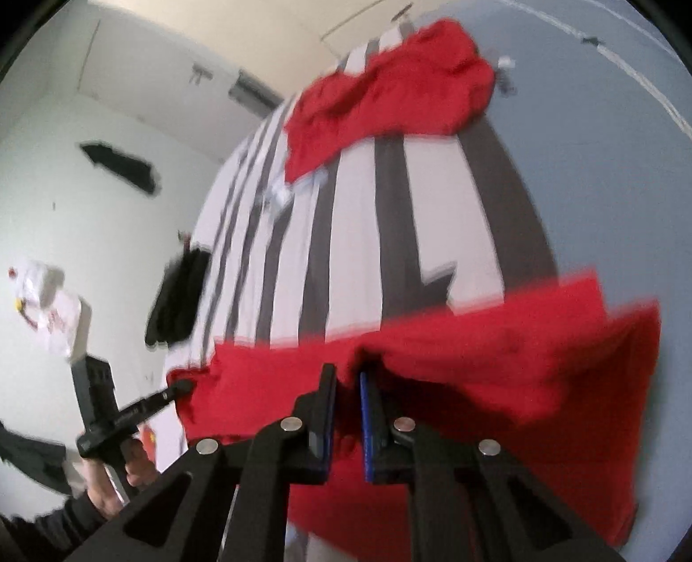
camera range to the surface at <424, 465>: 5.8cm
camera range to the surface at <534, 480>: 4.5cm
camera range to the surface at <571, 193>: 13.9cm
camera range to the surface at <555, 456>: 8.4cm
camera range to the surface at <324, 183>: 34.8cm
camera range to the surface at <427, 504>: 4.4cm
